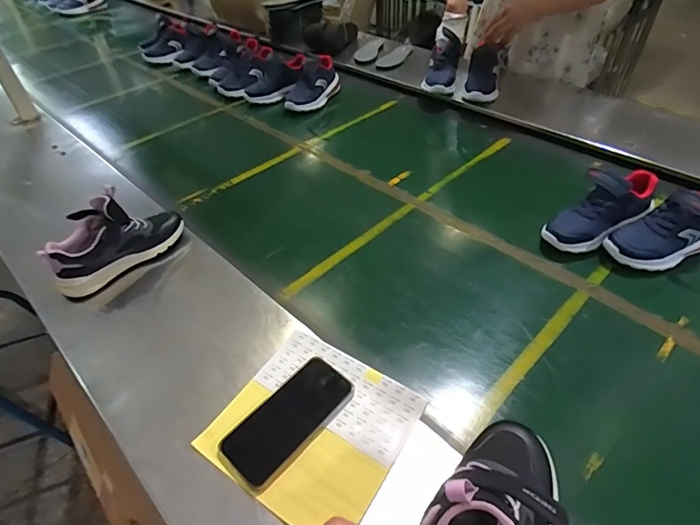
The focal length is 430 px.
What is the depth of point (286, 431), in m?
0.519
